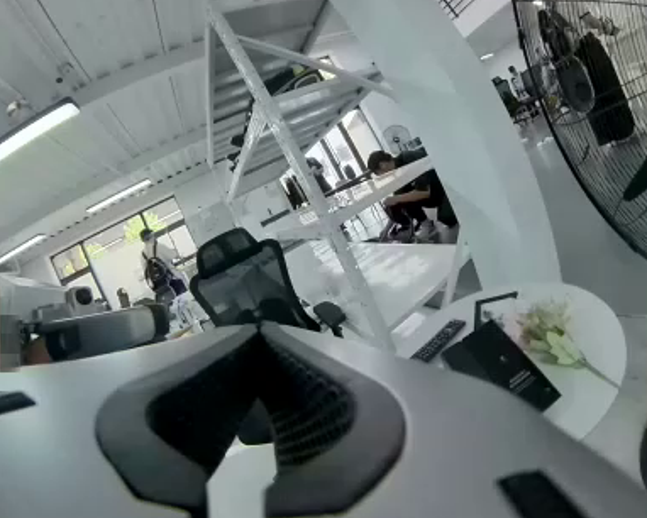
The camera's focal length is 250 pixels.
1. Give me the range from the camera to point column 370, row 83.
Somewhere near 79.6 cm.
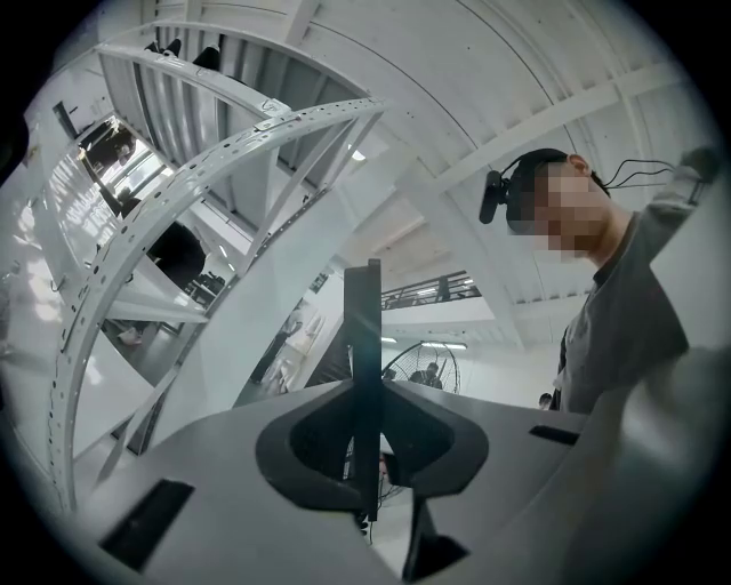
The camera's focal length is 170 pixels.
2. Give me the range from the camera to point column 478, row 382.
Somewhere near 273.9 cm.
